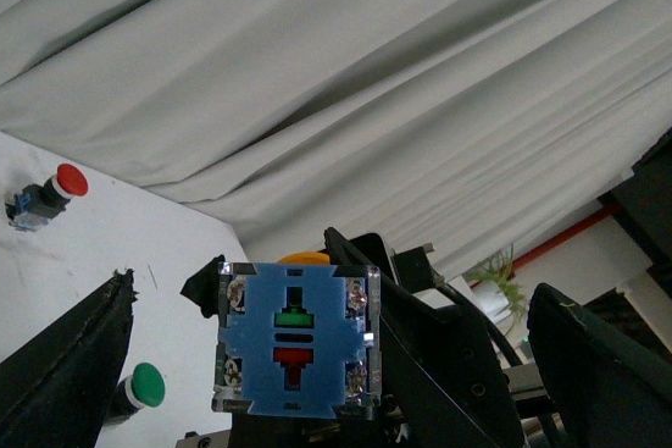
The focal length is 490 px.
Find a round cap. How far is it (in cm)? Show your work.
Location: (148, 380)
Opposite edges: (148, 363), (148, 404)
Apparent size = 404 - 363 = 41 px
Real size ≈ 3.5 cm
Distance = focal length · real size / apparent size = 490 · 3.5 / 41 = 41.8 cm
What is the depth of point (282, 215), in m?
0.995
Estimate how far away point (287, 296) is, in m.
0.098
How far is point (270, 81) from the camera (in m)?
0.644
